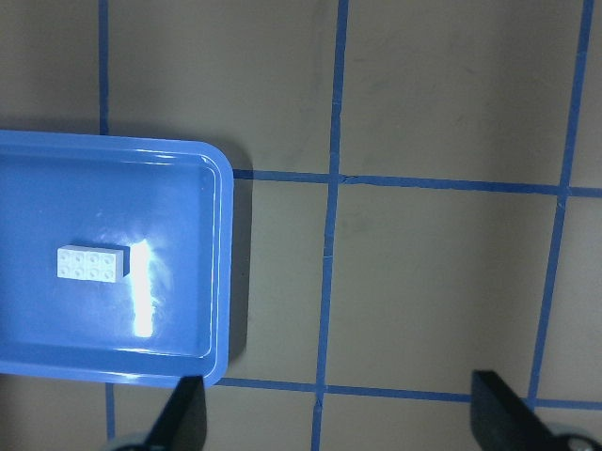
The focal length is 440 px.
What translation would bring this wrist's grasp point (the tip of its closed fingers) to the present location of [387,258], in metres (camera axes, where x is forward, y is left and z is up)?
(0.312, -0.079, 0.022)

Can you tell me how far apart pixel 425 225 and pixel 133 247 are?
0.319 meters

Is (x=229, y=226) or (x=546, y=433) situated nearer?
(x=546, y=433)

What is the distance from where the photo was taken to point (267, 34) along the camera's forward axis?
44.0 cm

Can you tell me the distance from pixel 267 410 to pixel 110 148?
33.5 centimetres

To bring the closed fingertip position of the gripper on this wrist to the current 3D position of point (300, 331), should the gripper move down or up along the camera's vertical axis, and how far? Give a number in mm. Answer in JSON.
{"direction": "down", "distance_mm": 61}

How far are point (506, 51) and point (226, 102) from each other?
285mm

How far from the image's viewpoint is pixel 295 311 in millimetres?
486

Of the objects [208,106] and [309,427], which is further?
[309,427]

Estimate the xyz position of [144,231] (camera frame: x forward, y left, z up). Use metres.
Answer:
(0.479, 0.174, -0.007)

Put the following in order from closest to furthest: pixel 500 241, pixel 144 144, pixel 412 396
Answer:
1. pixel 144 144
2. pixel 500 241
3. pixel 412 396

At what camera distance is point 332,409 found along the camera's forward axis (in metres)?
0.503

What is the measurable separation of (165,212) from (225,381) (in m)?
0.204

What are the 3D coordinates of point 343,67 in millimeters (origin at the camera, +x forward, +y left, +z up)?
(442, -41, 160)

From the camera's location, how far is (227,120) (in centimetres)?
45.6

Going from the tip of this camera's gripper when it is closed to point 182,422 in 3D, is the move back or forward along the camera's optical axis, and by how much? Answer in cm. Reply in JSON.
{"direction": "back", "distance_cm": 4.0}

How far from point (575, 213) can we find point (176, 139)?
0.425m

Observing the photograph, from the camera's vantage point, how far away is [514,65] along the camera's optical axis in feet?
1.422

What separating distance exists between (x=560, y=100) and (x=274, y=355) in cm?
40.3

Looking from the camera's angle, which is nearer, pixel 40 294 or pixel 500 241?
pixel 500 241

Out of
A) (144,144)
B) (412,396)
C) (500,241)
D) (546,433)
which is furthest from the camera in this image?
(412,396)

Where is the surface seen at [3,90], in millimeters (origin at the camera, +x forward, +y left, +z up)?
(463, 319, 144)

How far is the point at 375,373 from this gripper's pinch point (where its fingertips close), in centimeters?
35.8

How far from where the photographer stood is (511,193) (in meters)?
0.454

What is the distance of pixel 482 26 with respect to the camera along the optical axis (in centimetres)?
42.9

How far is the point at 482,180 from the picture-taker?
17.86 inches

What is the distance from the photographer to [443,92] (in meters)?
0.441
